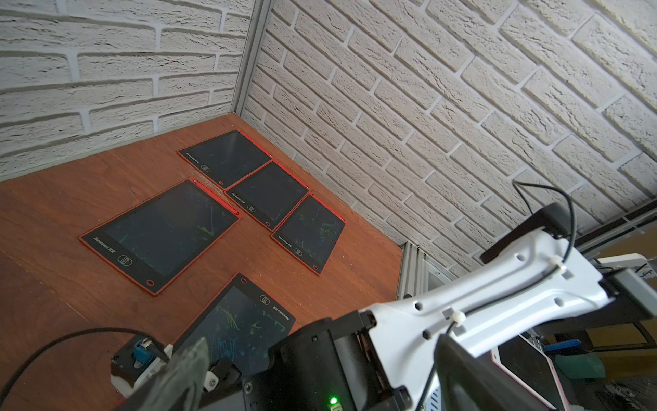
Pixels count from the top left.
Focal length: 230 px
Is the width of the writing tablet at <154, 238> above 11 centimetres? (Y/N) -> Y
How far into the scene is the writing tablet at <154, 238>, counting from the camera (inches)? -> 16
